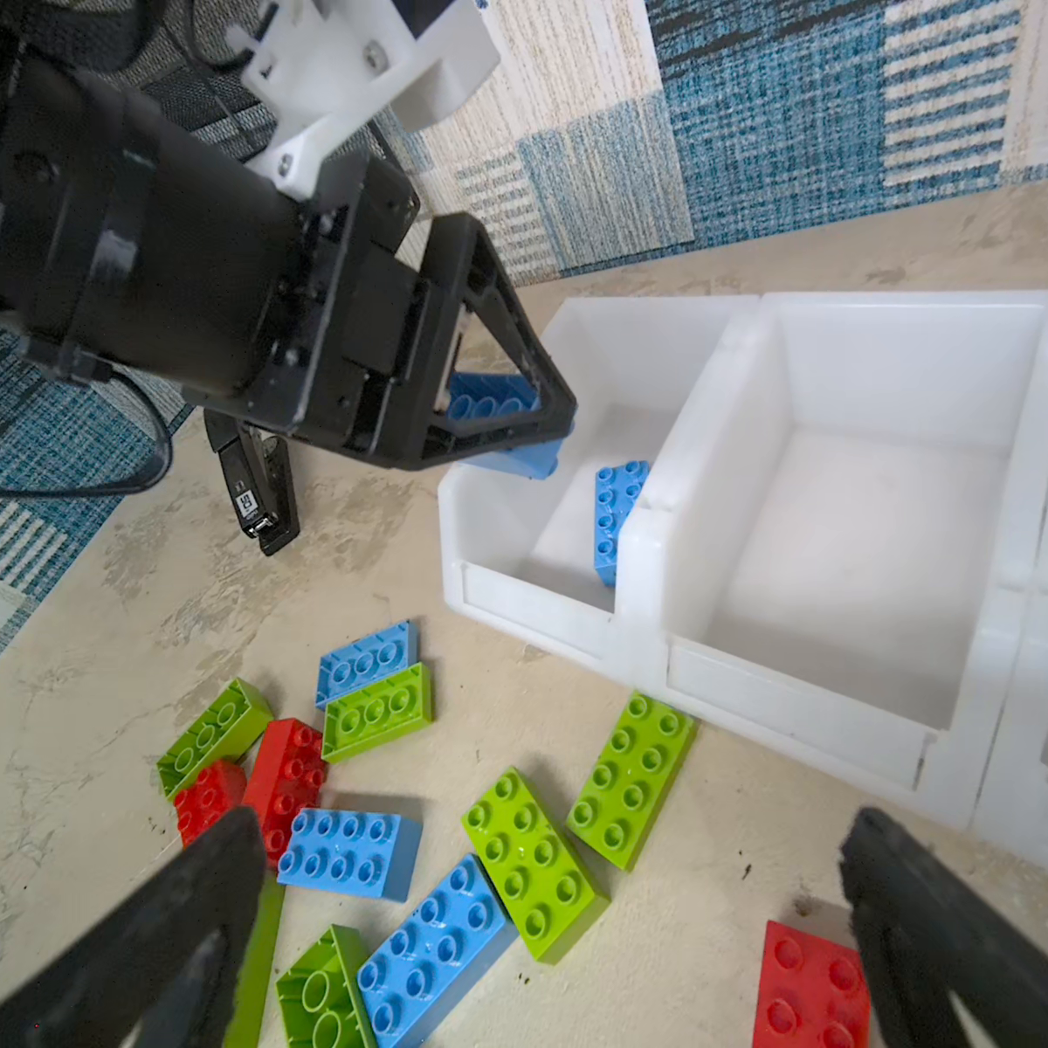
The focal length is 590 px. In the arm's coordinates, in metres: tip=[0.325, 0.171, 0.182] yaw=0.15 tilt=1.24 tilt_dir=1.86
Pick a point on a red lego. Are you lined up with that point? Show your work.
Red lego: pixel (812, 991)
Where the gripper would land if lowered straight down: (737, 985)
Offset right in the picture: about 0.026 m
Offset up in the picture: about -0.005 m
Picture right, in the arm's axes = (cos(yaw), sin(yaw)) = (cos(0.15), sin(0.15)) = (0.989, 0.149)
Picture up, in the arm's axes = (-sin(yaw), cos(yaw)) = (-0.149, 0.989)
Move = offset right * picture right + offset up * picture up = 0.026 * (0.989, 0.149) + (-0.005) * (-0.149, 0.989) = (0.026, -0.001) m
Goal = tip + move = (0.325, 0.171) + (0.026, -0.001) = (0.351, 0.170) m
Length of the move = sqrt(0.026^2 + (-0.001)^2) = 0.026 m
Lined up (within 0.02 m)? 0.026 >= 0.02, so no
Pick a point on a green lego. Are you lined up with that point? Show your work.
Green lego: pixel (556, 900)
Where the gripper would land if lowered straight down: (737, 985)
Offset right in the picture: about -0.059 m
Offset up in the picture: about 0.025 m
Picture right, in the arm's axes = (cos(yaw), sin(yaw)) = (cos(0.15), sin(0.15)) = (0.989, 0.149)
Picture up, in the arm's axes = (-sin(yaw), cos(yaw)) = (-0.149, 0.989)
Move = offset right * picture right + offset up * picture up = -0.059 * (0.989, 0.149) + 0.025 * (-0.149, 0.989) = (-0.062, 0.016) m
Goal = tip + move = (0.325, 0.171) + (-0.062, 0.016) = (0.263, 0.187) m
Length of the move = sqrt((-0.062)^2 + 0.016^2) = 0.064 m
Lined up (within 0.02 m)? 0.064 >= 0.02, so no
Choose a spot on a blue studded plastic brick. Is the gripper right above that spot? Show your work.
Blue studded plastic brick: pixel (417, 976)
Where the gripper would land if lowered straight down: (737, 985)
Offset right in the picture: about -0.120 m
Offset up in the picture: about 0.007 m
Picture right, in the arm's axes = (cos(yaw), sin(yaw)) = (cos(0.15), sin(0.15)) = (0.989, 0.149)
Picture up, in the arm's axes = (-sin(yaw), cos(yaw)) = (-0.149, 0.989)
Move = offset right * picture right + offset up * picture up = -0.120 * (0.989, 0.149) + 0.007 * (-0.149, 0.989) = (-0.120, -0.011) m
Goal = tip + move = (0.325, 0.171) + (-0.120, -0.011) = (0.205, 0.160) m
Length of the move = sqrt((-0.120)^2 + (-0.011)^2) = 0.121 m
Lined up (within 0.02 m)? 0.121 >= 0.02, so no
